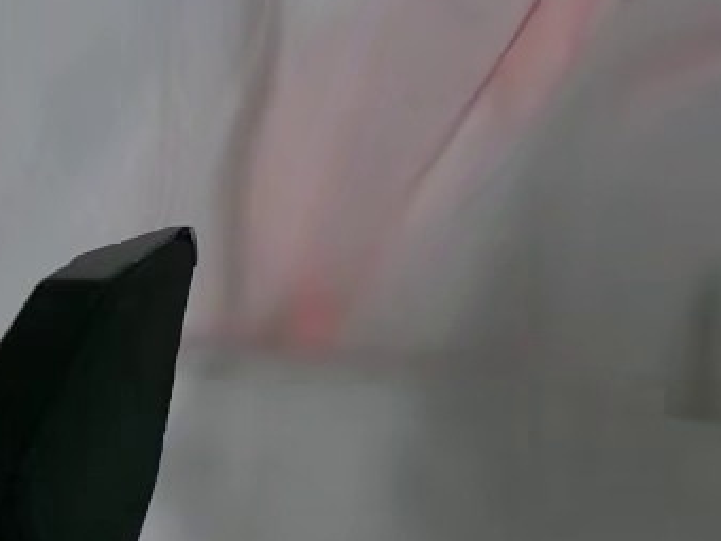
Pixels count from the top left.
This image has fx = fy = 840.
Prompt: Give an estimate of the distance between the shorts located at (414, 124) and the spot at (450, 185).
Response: About 0.6 in

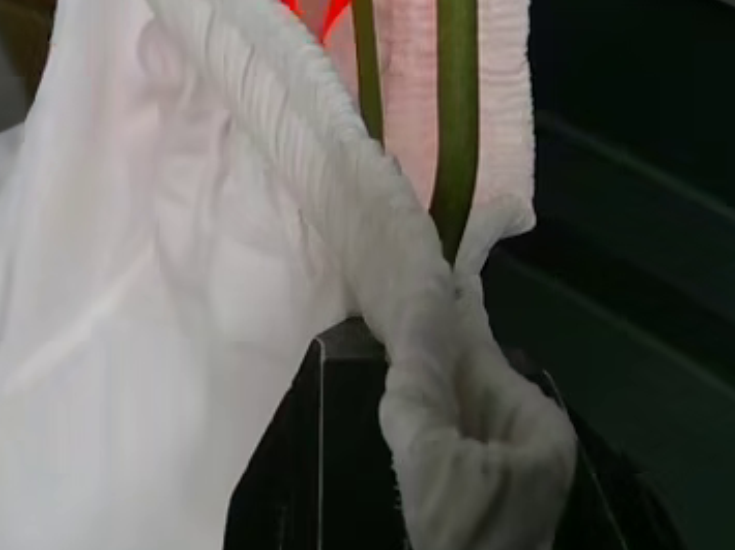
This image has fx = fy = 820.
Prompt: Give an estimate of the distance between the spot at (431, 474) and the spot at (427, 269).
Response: About 0.7 in

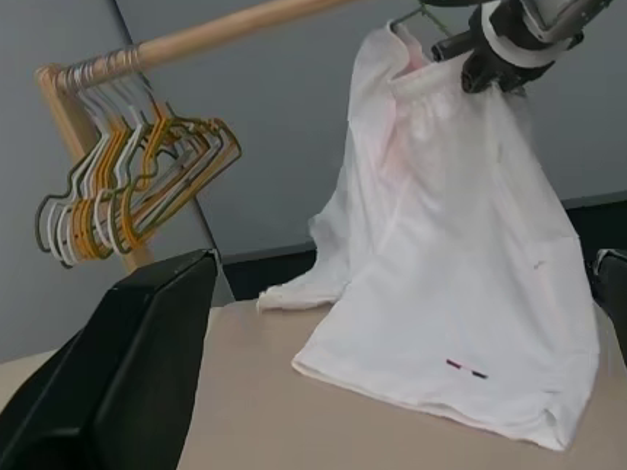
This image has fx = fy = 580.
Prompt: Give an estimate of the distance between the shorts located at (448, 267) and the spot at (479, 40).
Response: About 7.9 in

